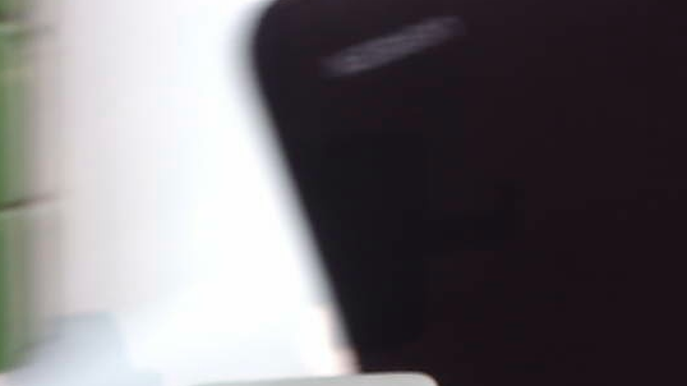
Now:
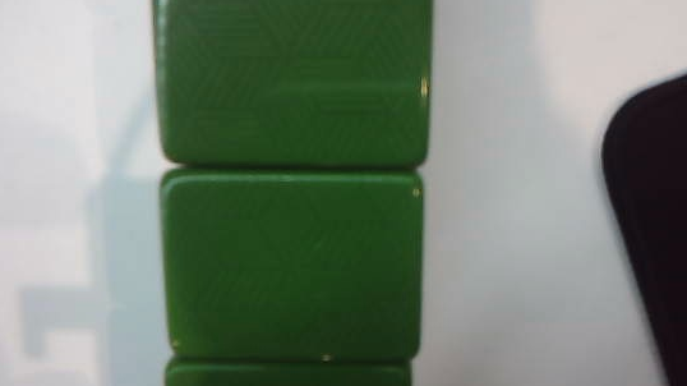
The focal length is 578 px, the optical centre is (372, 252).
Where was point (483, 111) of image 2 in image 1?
[92, 13]
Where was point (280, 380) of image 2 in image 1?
out of view
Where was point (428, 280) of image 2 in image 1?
[58, 175]
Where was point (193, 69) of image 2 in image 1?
out of view
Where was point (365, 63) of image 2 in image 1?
out of view
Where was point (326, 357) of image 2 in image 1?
out of view
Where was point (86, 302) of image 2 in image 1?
out of view
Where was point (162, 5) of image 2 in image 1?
out of view
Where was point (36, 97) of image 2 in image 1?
out of view
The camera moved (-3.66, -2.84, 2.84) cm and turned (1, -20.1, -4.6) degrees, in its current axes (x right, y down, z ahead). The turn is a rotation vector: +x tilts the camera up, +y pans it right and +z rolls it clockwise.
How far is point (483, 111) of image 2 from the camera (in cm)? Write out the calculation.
In image 1: (92, 13)
Lens distortion: small
Corrected for the turn = (92, 13) rotated by (-1, 20.1, 4.6) degrees = (332, 34)
Shift in x = 332 - 483 = -151 px
Pixels from centre = 332 - 372 = -40 px
Depth = (focal length × move right - pixels from centre × move ahead) / shift = (578 × (-3.66) - (-40) × 2.84) / (-151) = (-2115.48 - (-113.6)) / (-151) = -2001.88 / (-151) = 13.3 cm
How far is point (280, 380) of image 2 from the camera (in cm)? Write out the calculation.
In image 1: out of view, so can't triangulate
Estimated depth ≈ 10.1 cm
